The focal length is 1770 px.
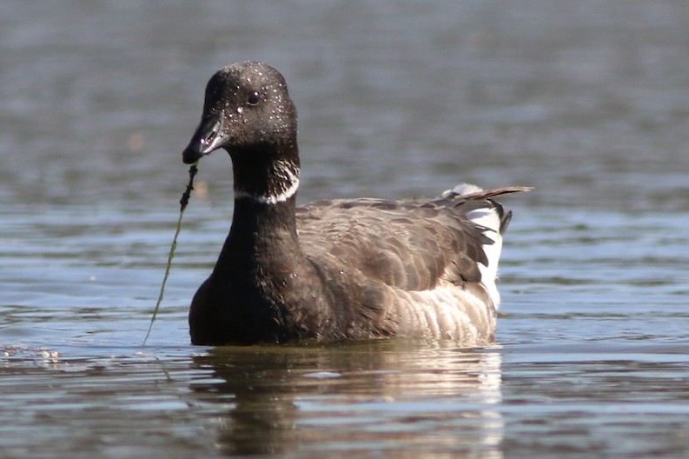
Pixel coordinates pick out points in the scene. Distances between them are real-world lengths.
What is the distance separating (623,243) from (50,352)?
5.59 metres

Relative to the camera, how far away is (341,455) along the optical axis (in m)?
7.39

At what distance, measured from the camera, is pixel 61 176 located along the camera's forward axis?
17.1m

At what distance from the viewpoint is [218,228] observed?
15.0 metres

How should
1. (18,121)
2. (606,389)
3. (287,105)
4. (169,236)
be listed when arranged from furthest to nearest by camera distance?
1. (18,121)
2. (169,236)
3. (287,105)
4. (606,389)

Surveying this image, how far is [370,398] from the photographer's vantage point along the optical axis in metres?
8.72

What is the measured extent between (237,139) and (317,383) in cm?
180

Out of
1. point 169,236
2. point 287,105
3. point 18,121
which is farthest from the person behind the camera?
point 18,121

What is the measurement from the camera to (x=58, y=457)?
7.38 m

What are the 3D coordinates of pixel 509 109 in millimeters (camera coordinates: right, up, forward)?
(1886, 1375, 20311)

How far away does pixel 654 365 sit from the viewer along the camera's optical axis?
9.73m

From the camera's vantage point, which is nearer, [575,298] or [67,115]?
[575,298]

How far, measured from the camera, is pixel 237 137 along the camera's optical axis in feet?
33.9

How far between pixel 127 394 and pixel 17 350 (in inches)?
63.3

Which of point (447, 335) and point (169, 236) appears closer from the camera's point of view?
point (447, 335)

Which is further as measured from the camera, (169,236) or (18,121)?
(18,121)

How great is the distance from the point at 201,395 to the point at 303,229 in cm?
279

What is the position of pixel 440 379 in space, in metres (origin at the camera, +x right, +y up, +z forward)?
(0.50, -0.79, 9.33)

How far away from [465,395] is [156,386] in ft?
5.30

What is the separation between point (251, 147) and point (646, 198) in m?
6.31

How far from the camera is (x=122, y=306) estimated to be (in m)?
12.2

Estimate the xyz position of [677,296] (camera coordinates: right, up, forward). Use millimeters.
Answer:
(2287, -463, 12223)

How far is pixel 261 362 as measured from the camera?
32.7 feet
